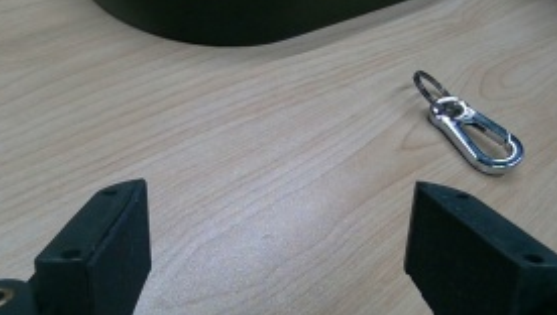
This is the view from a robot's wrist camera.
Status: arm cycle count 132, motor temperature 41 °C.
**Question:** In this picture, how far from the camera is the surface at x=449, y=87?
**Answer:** Around 24.9 centimetres.

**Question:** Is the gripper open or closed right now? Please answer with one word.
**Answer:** Open

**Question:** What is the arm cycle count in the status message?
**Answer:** The arm cycle count is 132.

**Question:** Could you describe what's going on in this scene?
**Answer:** Two black gripper fingers reach in from the bottom corners over a pale wood-patterned surface. A shiny silver carabiner-style clip with a small ring lies toward the right. Part of a dark, curved object shows at the top edge.

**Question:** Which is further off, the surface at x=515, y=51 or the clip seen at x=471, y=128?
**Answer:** Farther: the surface at x=515, y=51

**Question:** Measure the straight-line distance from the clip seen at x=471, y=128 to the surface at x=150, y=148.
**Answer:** 15.5 centimetres

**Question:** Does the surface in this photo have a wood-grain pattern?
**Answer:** Yes, the surface shows a light wood grain.

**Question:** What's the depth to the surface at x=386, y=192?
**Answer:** The camera is 18.3 centimetres from the surface at x=386, y=192.

